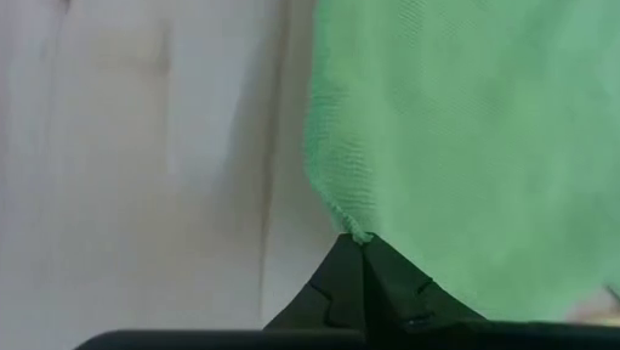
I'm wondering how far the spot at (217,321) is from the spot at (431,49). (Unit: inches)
approx. 5.8 in

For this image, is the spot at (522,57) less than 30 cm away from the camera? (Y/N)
Y

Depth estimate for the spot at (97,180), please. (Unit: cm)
approx. 13.4 cm

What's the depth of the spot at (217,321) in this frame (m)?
approx. 0.155 m

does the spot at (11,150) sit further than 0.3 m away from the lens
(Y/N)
N

